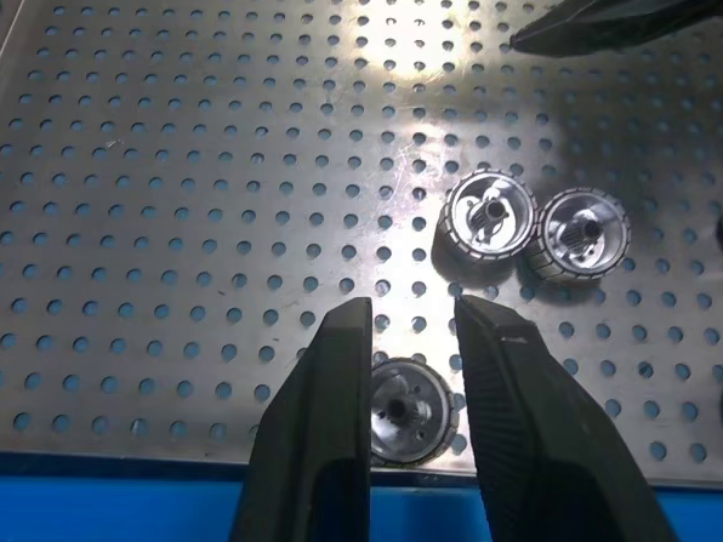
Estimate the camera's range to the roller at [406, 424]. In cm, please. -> 16.4
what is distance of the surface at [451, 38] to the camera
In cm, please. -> 24.4
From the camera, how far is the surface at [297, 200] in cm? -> 21.1
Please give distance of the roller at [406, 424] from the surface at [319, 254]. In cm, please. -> 7.9
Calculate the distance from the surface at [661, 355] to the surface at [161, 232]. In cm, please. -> 21.8
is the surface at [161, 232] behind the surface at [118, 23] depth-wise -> Nope
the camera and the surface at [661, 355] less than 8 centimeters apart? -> Nope
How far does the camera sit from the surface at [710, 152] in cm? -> 22.6
